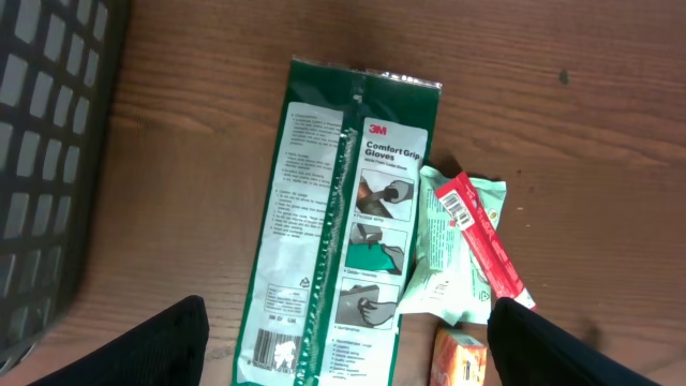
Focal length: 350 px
In pixel coordinates where y counts downward from the top row, which of the red stick packet at pixel (458, 197) or the pale green pouch at pixel (448, 288) has the smaller y value?
a. the red stick packet b. the pale green pouch
a
Pushing the red stick packet at pixel (458, 197) from its right side in the image, would it travel toward the edge or the middle of the photo?
a. the middle b. the edge
a
Suppose the picture is shown in a mirror. Does the pale green pouch at pixel (448, 288) then appear on the left?
a. yes b. no
a
If I widen the canvas only on the side opposite where the red stick packet at pixel (458, 197) lies relative to the gripper, do I extend the left or right edge?
a. right b. left
b
